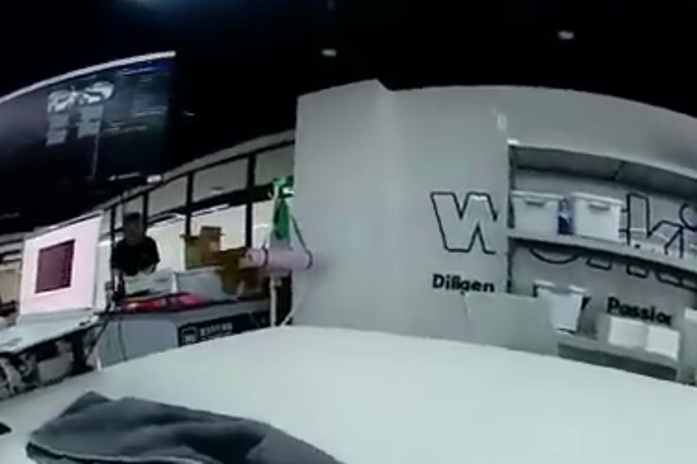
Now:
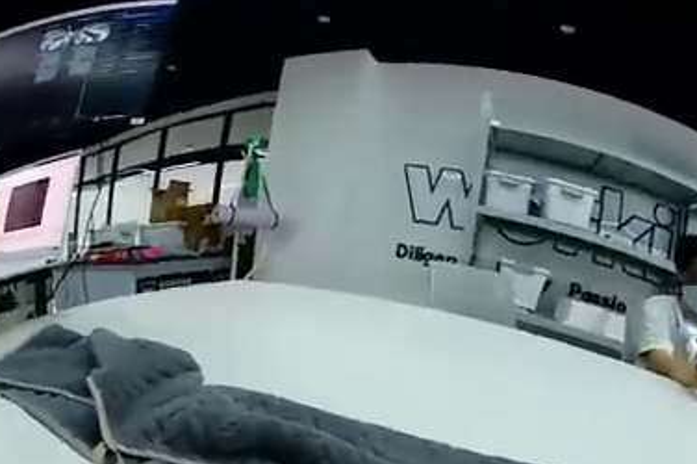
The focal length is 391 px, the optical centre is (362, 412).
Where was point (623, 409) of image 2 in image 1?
[670, 437]
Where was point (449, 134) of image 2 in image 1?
[470, 158]
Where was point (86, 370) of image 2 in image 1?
[120, 438]
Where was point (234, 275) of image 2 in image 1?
[274, 318]
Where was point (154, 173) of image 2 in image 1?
[185, 218]
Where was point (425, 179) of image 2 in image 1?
[452, 205]
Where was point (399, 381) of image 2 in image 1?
[440, 433]
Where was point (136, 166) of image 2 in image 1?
[166, 211]
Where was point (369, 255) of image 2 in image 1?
[406, 288]
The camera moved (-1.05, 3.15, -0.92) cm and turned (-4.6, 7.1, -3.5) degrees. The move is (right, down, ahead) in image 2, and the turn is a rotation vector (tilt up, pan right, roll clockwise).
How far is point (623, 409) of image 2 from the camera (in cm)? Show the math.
In image 1: (670, 437)
Lens distortion: too large to triangulate
Depth ≈ 55.4 cm
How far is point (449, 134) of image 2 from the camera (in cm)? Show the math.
In image 1: (470, 158)
Lens distortion: too large to triangulate
Depth ≈ 223.9 cm
